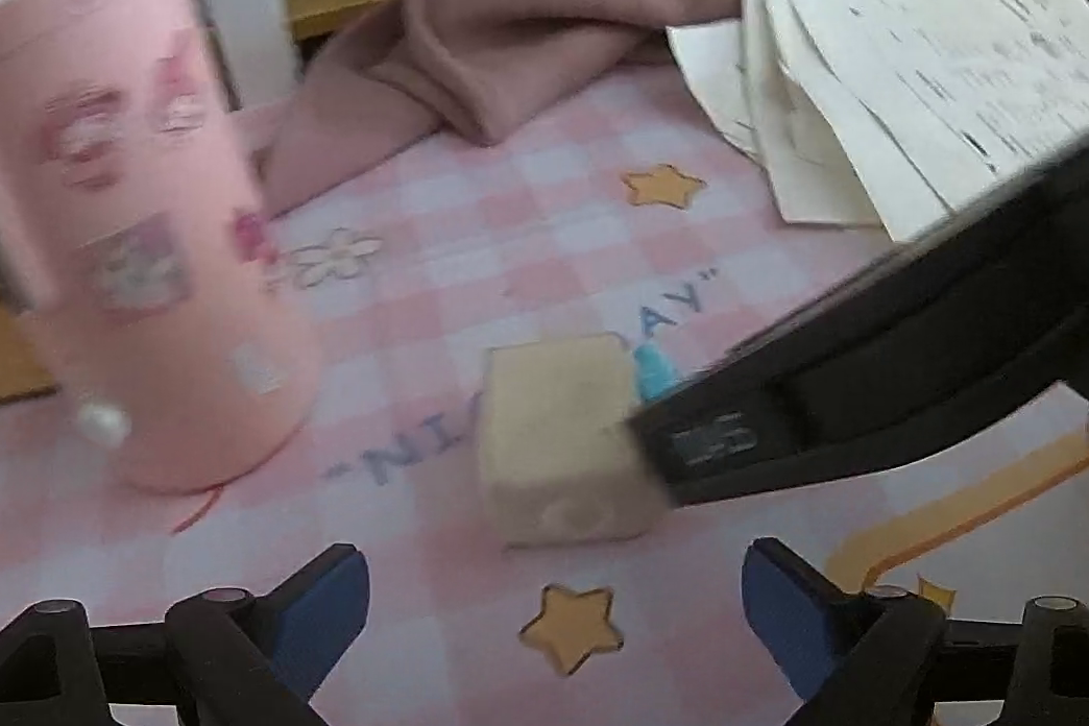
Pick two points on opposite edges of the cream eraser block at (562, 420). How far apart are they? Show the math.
Physical size ≈ 5.8 cm
Edges: (551, 340), (581, 542)
Size in the image = √((581 − 551)² + (542 − 340)²) = 204 px
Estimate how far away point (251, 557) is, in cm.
21.2
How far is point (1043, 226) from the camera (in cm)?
7.1
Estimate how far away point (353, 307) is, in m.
0.288
